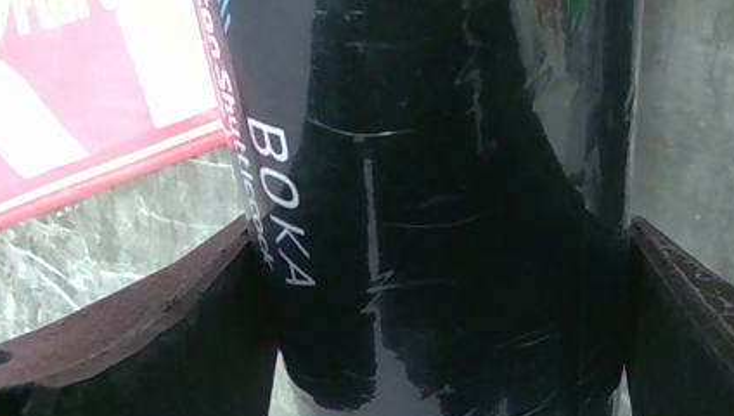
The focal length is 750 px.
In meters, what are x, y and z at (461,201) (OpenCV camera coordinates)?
(0.012, -0.001, 0.093)

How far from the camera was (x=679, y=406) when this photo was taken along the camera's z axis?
97 mm

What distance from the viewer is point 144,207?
0.938 feet

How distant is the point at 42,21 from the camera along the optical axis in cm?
27.0

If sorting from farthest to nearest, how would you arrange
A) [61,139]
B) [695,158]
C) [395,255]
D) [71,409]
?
[61,139] > [695,158] > [395,255] > [71,409]

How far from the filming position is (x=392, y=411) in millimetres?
115

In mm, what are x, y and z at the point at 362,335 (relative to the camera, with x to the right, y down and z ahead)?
(0, 18, 108)

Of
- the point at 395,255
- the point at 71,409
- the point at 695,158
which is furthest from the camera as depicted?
the point at 695,158

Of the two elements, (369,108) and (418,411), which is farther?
(418,411)

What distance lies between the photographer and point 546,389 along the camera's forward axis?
0.11 metres

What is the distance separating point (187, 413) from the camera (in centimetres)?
10.0

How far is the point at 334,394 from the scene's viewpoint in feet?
0.39

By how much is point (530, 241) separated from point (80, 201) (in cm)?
23.6

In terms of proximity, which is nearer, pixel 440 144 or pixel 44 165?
pixel 440 144

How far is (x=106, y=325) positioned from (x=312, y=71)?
0.129 feet

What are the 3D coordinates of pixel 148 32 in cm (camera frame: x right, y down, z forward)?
(-7.0, -5.8, 25.4)

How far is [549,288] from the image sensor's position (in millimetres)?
103

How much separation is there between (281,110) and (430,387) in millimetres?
46

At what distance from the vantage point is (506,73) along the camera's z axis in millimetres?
85

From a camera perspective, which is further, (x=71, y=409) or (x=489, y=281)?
(x=489, y=281)

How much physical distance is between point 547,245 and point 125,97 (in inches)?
7.80

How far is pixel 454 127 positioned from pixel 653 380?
0.06 m

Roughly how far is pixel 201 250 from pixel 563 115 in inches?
2.52
